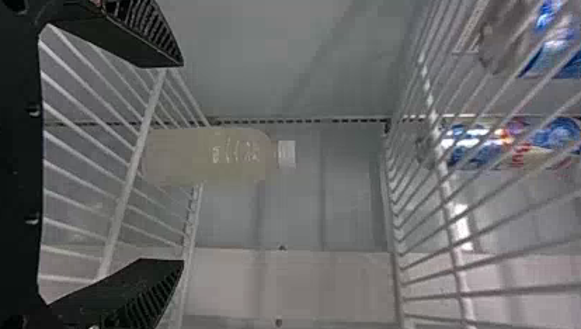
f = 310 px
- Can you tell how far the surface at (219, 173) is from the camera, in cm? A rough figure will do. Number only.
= 30
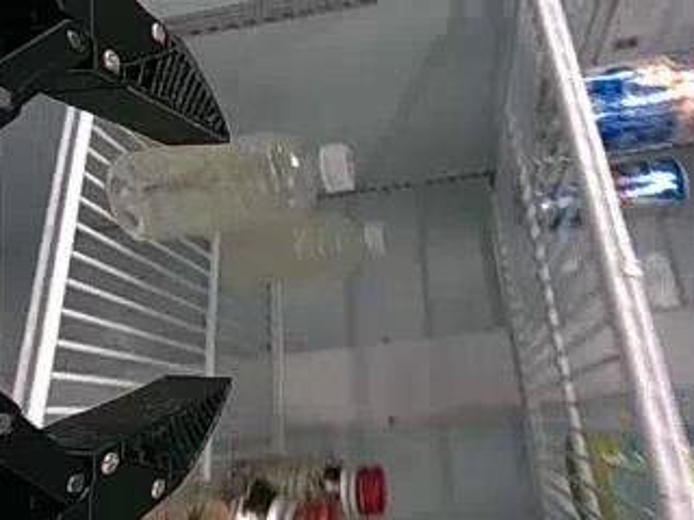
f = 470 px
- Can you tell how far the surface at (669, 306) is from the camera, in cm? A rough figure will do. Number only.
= 50
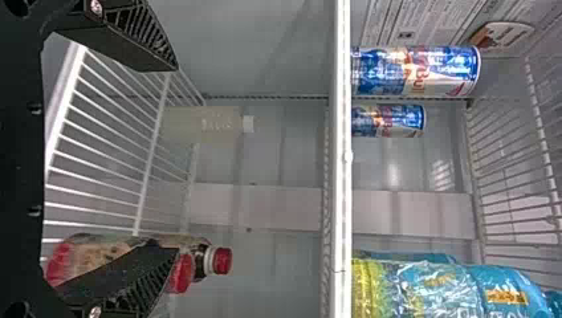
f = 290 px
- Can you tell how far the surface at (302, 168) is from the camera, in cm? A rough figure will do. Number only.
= 61
